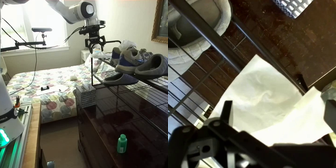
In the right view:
- how far away is the point at (x=322, y=58) from the point at (x=219, y=69)
Report lengths in cm. Reply in plain English.
- The estimated distance from the point at (x=322, y=58) to the point at (x=219, y=69) is 31.4cm.
- How much depth separates the point at (x=221, y=132) from the point at (x=219, y=69)? Report lengths in cm. Reply in plain English.
- The point at (x=219, y=69) is farther from the camera than the point at (x=221, y=132) by 44.5cm.
- Quick one: how much further out is the point at (x=300, y=54) than the point at (x=208, y=143)? Report lengths in cm. Reply in plain English.
- The depth offset of the point at (x=300, y=54) relative to the point at (x=208, y=143) is 39.8cm.
- How much distance lies between the point at (x=205, y=63) and the point at (x=300, y=54), point to point? Report lengths in cm. Reply in plain English.
- From the point at (x=205, y=63) to the point at (x=300, y=54) it is 29.6cm.
- Please report the distance between the lens and the point at (x=322, y=58). Report lengths in cm. Reply in plain English.
- Along the camera's viewing axis, the point at (x=322, y=58) is 50.8cm out.
- please estimate depth for the point at (x=205, y=63)
Report lengths in cm. Reply in plain English.
- The distance between the lens and the point at (x=205, y=63) is 54.6cm.
- Roughly how far is the point at (x=208, y=143) from the point at (x=310, y=70) in the actual scene? Report lengths in cm. Reply in plain English.
- The distance separating the point at (x=208, y=143) and the point at (x=310, y=70) is roughly 47.0cm.
